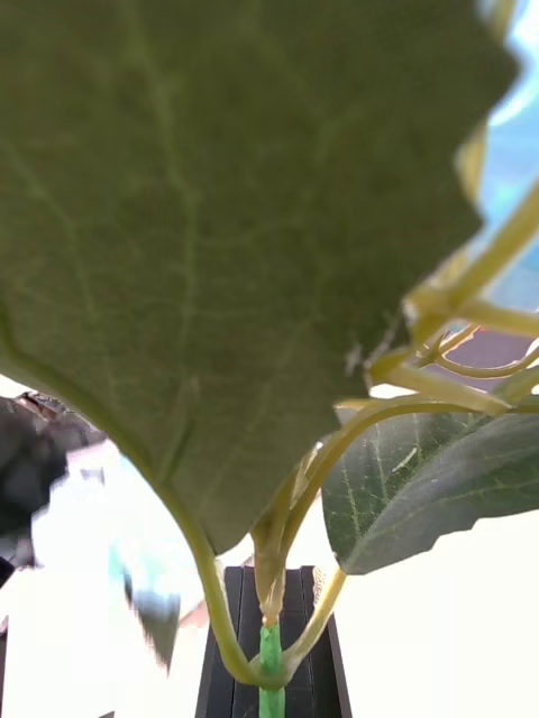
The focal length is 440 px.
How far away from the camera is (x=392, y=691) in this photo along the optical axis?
1.201 ft

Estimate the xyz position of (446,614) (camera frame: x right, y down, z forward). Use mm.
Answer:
(163, 227, 390)

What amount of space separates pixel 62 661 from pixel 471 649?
1.737ft

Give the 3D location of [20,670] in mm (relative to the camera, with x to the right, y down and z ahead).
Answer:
(-347, 443, 623)

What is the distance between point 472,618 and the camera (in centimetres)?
37.7

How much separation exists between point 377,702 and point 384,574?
0.111 meters

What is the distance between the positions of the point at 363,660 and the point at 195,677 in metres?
0.192

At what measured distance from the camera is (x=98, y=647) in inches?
22.72

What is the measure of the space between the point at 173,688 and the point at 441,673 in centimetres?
28.9

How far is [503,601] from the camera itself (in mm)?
374

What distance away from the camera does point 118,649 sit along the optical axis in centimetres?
55.7

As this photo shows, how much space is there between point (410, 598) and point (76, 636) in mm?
472

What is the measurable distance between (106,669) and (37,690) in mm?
119

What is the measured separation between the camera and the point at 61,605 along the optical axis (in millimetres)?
688

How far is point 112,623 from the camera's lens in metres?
0.590

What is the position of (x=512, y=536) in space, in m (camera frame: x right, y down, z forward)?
(0.235, 0.167, 0.413)

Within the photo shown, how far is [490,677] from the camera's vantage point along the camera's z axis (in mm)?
339

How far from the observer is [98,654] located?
1.865 feet
